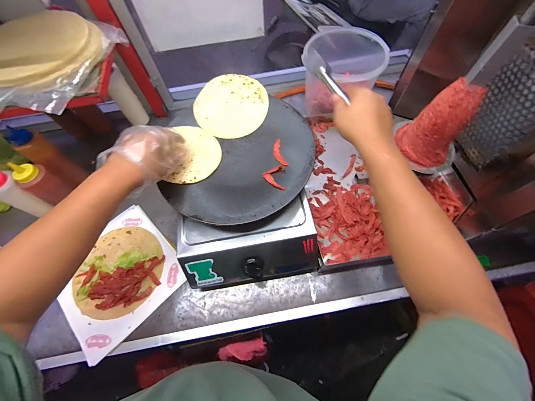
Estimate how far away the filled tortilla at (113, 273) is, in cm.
54.8
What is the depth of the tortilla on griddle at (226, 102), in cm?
55.9
